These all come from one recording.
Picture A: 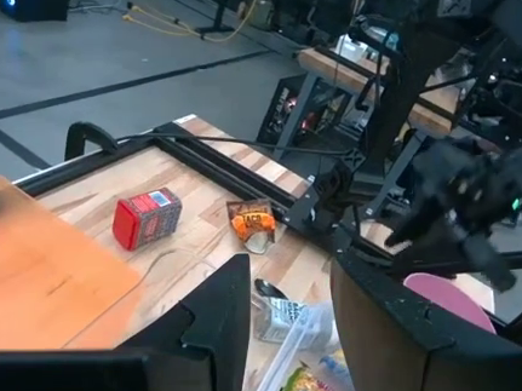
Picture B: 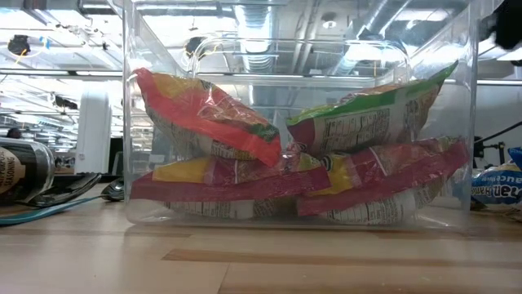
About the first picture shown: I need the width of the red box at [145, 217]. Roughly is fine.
10 cm.
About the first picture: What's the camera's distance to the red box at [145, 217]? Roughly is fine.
53 cm.
